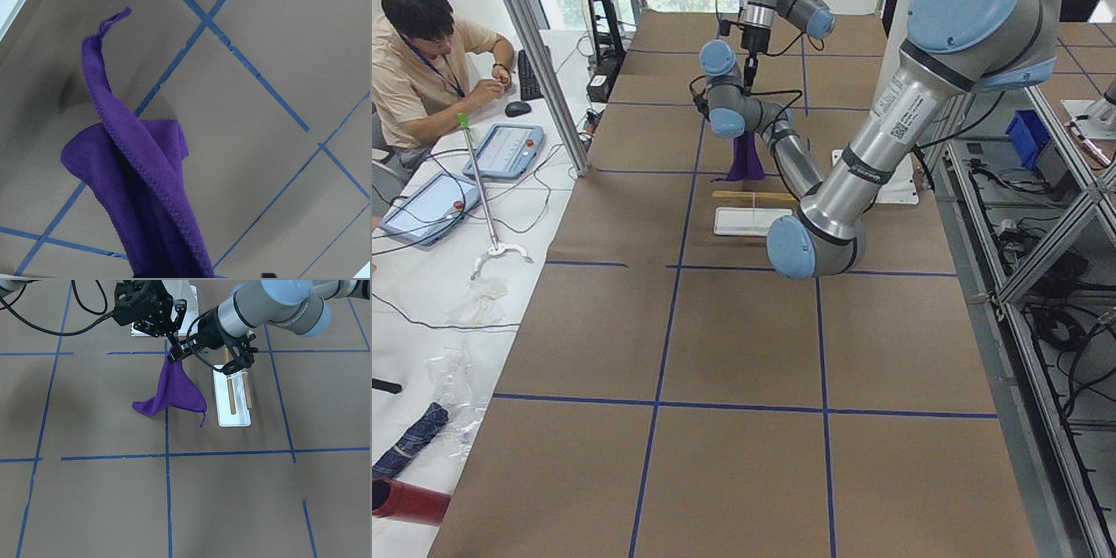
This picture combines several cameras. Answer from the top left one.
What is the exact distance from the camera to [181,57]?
1.205 ft

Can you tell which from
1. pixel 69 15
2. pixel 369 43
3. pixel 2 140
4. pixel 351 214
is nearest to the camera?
pixel 69 15

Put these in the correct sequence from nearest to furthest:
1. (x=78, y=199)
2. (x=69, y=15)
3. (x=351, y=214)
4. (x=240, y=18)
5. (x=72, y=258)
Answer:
1. (x=69, y=15)
2. (x=240, y=18)
3. (x=78, y=199)
4. (x=72, y=258)
5. (x=351, y=214)

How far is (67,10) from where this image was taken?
290 mm

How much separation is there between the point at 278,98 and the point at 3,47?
15.98 inches

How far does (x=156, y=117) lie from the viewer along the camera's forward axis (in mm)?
394

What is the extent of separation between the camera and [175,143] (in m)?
0.35

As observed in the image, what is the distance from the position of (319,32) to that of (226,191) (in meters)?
0.33

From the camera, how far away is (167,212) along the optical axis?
0.614 feet

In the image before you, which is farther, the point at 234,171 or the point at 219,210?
the point at 219,210

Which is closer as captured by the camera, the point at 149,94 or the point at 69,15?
the point at 69,15

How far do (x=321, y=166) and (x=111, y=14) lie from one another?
551mm

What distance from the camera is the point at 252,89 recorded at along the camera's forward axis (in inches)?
17.40

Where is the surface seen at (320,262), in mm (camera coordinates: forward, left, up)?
(881, -445, -399)

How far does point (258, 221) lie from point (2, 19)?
0.59 meters

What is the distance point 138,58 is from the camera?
34.4 centimetres

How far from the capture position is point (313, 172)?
24.60 inches

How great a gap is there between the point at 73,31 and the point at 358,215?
92.8 centimetres

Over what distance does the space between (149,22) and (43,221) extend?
318mm

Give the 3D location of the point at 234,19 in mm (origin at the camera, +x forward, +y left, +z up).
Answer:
(373, -68, 167)

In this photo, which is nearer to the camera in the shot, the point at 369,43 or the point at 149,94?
the point at 149,94

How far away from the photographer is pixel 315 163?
613 millimetres

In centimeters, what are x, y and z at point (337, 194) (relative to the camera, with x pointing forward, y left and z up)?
(72.2, -41.1, -14.4)
